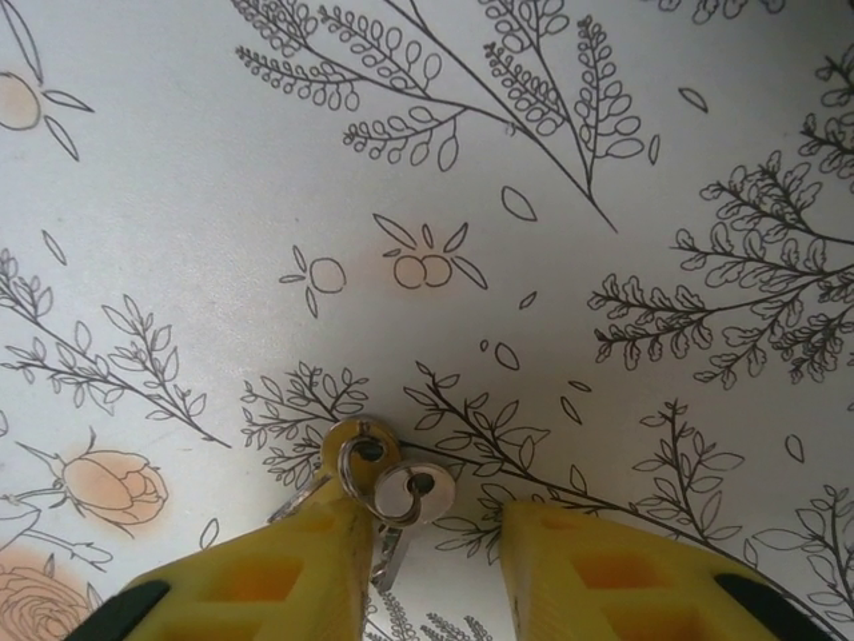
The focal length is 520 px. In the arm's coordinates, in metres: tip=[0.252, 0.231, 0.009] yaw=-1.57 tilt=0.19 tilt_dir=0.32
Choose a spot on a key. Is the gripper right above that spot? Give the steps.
Key: at (419, 490)
Going straight down, the gripper lands at: (437, 518)
Gap right in the picture ≈ -0.003 m
Gap up in the picture ≈ 0.008 m
Picture right, in the arm's axes = (cos(yaw), sin(yaw)) = (cos(-1.57), sin(-1.57)) = (0.001, -1.000)
Picture up, in the arm's axes = (-sin(yaw), cos(yaw)) = (1.000, 0.001)
Move = gap right · picture right + gap up · picture up = -0.003 · (0.001, -1.000) + 0.008 · (1.000, 0.001) = (0.008, 0.003) m
New position = tip + move = (0.252, 0.231) + (0.008, 0.003) = (0.260, 0.234) m
Distance to move = √(0.008² + 0.003²) = 0.009 m
Lined up (within 0.02 m)? 0.009 < 0.02, so yes
